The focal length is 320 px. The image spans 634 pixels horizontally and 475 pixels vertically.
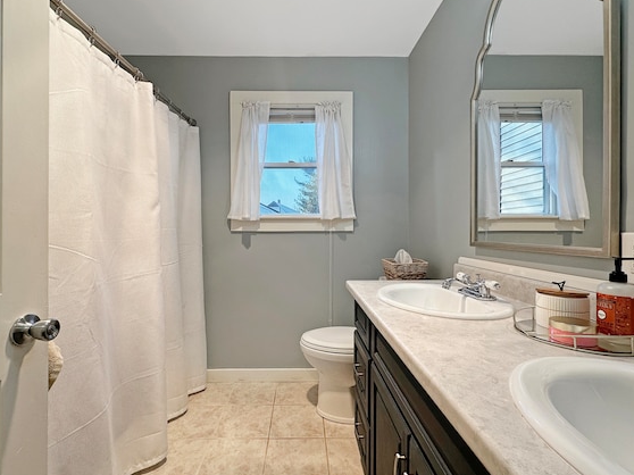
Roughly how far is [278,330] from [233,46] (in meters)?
2.06

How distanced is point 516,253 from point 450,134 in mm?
795

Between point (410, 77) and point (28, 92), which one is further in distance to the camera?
point (410, 77)

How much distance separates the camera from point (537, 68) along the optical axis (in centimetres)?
114

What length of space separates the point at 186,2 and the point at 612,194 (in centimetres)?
216

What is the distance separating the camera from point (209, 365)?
7.61ft

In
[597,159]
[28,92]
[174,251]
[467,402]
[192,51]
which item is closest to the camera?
[467,402]

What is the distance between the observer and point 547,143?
1105mm

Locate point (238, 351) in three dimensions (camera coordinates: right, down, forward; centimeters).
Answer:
(-59, 85, 233)

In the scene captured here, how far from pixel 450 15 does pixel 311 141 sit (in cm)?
110

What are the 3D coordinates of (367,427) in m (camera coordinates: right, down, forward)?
(0.20, 0.77, 1.29)

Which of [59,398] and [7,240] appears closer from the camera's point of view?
[7,240]

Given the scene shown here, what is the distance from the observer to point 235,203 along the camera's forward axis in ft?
7.45

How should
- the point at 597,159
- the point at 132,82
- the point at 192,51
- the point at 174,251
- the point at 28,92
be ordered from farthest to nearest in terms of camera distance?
the point at 192,51 → the point at 174,251 → the point at 132,82 → the point at 597,159 → the point at 28,92

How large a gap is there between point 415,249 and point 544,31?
1.41 m

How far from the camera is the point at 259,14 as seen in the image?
1879 millimetres

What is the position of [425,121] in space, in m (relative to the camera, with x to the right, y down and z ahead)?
(0.70, -0.76, 2.10)

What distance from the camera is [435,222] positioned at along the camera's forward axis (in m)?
1.97

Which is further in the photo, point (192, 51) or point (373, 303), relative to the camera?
point (192, 51)

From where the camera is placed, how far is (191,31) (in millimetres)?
2026

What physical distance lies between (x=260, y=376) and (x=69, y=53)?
2.15 metres

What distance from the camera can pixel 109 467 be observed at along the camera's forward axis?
49.0 inches

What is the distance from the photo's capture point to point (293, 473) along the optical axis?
4.83ft
